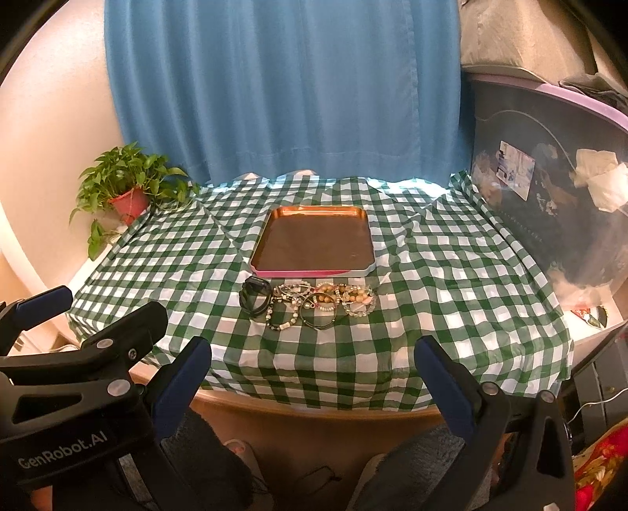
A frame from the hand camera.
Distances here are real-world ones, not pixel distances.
(1) How long would a straight line from pixel (392, 114) to pixel (501, 266) be?
Solution: 50.5 cm
(2) Find the distance between pixel (458, 327) and pixel (378, 402).
Solution: 18.5 cm
(3) Which is further into the scene, pixel (106, 288) or pixel (148, 94)?
Solution: pixel (148, 94)
(4) Estimate the distance from the camera to pixel (112, 303).
Solution: 43.7 cm
(5) How far does the camera sit from pixel (458, 327)?
Solution: 34.5 cm
